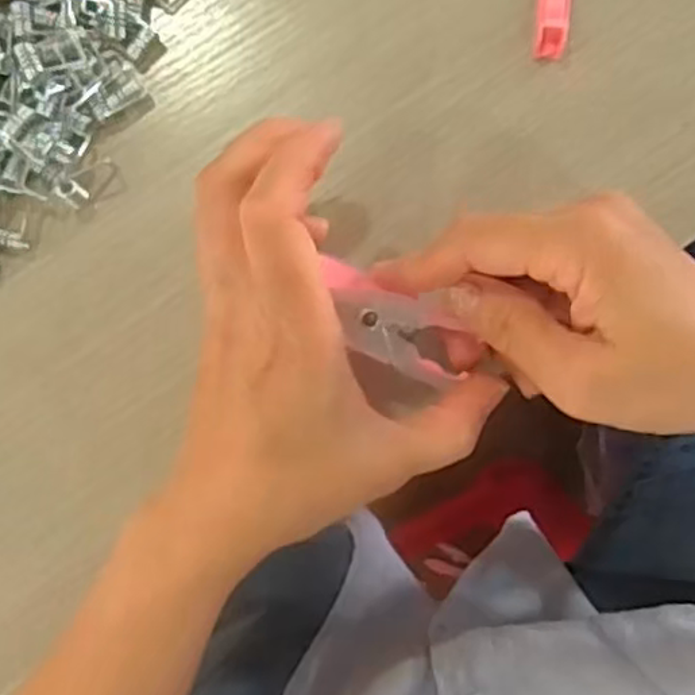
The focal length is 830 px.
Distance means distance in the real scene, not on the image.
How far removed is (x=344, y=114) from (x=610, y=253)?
13.1 centimetres

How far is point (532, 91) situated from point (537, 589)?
272 mm

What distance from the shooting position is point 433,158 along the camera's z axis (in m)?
0.320

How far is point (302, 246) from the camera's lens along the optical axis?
24.9 cm

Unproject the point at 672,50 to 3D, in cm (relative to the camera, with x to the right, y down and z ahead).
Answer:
(12.7, -11.6, 31.9)

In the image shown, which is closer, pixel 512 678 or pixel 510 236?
pixel 510 236

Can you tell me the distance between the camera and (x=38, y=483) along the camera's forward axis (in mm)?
321

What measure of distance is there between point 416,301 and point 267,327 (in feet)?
0.196

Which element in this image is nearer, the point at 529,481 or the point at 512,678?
the point at 512,678

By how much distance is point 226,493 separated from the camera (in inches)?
10.28

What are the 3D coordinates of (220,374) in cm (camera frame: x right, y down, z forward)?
(-4.0, 0.9, 26.8)

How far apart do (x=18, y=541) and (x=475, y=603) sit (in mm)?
241

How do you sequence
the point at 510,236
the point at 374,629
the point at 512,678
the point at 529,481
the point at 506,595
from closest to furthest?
the point at 510,236 → the point at 512,678 → the point at 506,595 → the point at 374,629 → the point at 529,481

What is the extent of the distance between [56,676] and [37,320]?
13.1 cm

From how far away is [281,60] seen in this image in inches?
12.83

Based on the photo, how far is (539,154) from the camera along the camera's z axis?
31.6cm

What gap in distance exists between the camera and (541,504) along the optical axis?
3.089ft

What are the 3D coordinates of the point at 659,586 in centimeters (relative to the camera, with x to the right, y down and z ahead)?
(15.3, 11.7, 39.7)

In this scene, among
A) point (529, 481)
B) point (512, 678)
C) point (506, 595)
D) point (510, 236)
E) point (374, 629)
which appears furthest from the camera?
point (529, 481)

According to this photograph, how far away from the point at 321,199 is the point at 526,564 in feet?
0.853

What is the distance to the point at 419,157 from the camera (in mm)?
321

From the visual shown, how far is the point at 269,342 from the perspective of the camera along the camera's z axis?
0.834 ft
